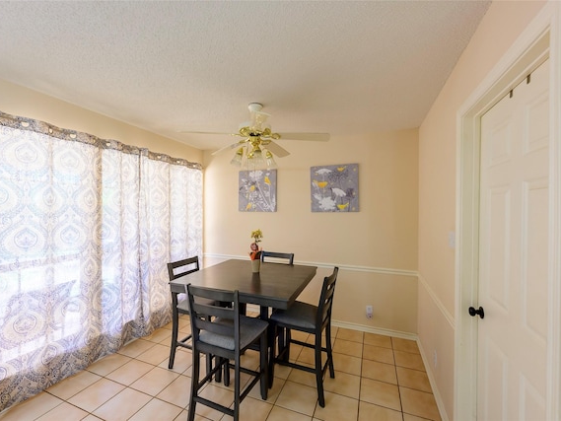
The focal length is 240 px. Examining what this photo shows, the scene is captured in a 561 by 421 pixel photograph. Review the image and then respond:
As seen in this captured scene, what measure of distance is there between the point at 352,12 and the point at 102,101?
2.17 m

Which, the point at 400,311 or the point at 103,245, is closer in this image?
the point at 103,245

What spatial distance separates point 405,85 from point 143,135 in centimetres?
280

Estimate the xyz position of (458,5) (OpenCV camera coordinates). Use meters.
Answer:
(0.83, -0.96, 1.17)

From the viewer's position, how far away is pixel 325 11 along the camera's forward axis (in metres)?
1.18

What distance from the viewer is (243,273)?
2.42 metres

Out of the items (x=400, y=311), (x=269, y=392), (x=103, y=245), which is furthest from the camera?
(x=400, y=311)

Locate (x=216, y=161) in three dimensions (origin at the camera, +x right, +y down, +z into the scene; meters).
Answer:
(-1.03, -0.78, 3.81)

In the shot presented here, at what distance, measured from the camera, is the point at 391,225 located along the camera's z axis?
297 cm

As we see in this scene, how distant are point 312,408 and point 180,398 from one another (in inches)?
40.7

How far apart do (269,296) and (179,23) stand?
1747 mm

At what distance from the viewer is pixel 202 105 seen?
7.27 ft

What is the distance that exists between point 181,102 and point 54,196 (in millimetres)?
1355

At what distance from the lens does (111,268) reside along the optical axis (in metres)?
2.46

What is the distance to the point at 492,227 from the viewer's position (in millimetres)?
1324

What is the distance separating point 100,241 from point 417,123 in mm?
3524

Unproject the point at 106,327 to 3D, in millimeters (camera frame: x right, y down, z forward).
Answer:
(-1772, 1194, 2403)

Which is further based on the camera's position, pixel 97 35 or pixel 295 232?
pixel 295 232

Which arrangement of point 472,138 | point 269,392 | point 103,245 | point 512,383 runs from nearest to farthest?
point 512,383 → point 472,138 → point 269,392 → point 103,245

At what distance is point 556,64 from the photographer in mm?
714

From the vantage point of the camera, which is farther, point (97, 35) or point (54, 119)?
point (54, 119)

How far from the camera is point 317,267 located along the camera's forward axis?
10.7 ft

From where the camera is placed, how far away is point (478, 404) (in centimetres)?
144
